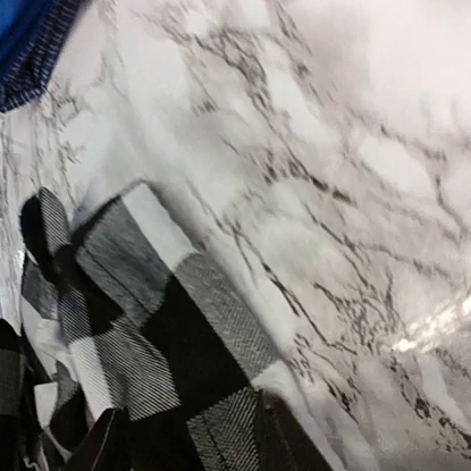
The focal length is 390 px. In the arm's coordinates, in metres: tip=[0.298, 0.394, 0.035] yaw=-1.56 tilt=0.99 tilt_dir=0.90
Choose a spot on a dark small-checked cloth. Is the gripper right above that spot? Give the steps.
Dark small-checked cloth: pixel (42, 55)
Going straight down, the gripper lands at: (226, 412)
Offset right in the image: about -0.153 m
Offset up in the image: about 0.182 m
Image right, in the arm's axes = (cos(yaw), sin(yaw)) = (cos(-1.56), sin(-1.56)) = (0.011, -1.000)
Image up, in the arm's axes = (-sin(yaw), cos(yaw)) = (1.000, 0.011)
Move = offset right * image right + offset up * image up = -0.153 * (0.011, -1.000) + 0.182 * (1.000, 0.011) = (0.180, 0.155) m
New position = tip + move = (0.298, 0.394) + (0.180, 0.155) = (0.478, 0.549) m
Length of the move = sqrt(0.180^2 + 0.155^2) = 0.238 m
Lined up (within 0.02 m)? 0.238 >= 0.02, so no
